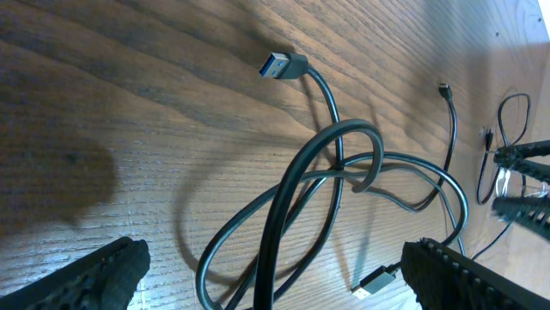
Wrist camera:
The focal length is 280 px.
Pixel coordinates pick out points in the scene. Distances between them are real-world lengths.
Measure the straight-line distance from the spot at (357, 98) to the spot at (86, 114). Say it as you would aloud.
Seven inches
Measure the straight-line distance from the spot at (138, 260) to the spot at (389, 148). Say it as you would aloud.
Nine inches
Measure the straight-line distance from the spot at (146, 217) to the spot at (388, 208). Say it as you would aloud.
Nine inches
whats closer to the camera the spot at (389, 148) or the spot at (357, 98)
The spot at (357, 98)
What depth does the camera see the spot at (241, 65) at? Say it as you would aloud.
Six inches
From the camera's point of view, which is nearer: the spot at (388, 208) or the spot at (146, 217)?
The spot at (146, 217)
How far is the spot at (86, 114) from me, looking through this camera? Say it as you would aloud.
Four inches
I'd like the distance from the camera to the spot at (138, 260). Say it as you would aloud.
Three inches
